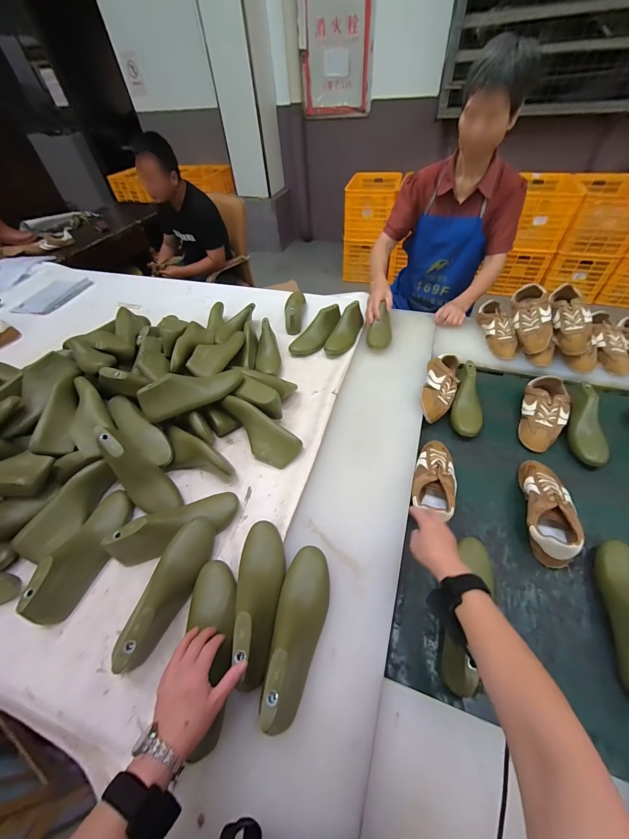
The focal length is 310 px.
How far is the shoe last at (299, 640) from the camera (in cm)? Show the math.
Opposite edges: (317, 548), (271, 736)
Physical size ≈ 30.8 cm
Size in pixels = √((317 − 271)² + (736 − 548)²) = 194 px
Distance from the camera = focal length × physical size / size in pixels = 310 × 30.8 / 194 = 49.2 cm
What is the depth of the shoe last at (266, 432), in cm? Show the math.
Opposite edges: (221, 401), (298, 456)
Physical size ≈ 23.5 cm
Size in pixels = √((298 − 221)² + (456 − 401)²) = 95 px
Distance from the camera = focal length × physical size / size in pixels = 310 × 23.5 / 95 = 76.7 cm
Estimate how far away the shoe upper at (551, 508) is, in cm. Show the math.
Opposite edges: (535, 460), (556, 569)
Physical size ≈ 23.4 cm
Size in pixels = √((556 − 535)² + (569 − 460)²) = 111 px
Distance from the camera = focal length × physical size / size in pixels = 310 × 23.4 / 111 = 65.4 cm
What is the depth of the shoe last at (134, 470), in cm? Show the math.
Opposite edges: (103, 428), (164, 511)
Physical size ≈ 22.1 cm
Size in pixels = √((164 − 103)² + (511 − 428)²) = 103 px
Distance from the camera = focal length × physical size / size in pixels = 310 × 22.1 / 103 = 66.5 cm
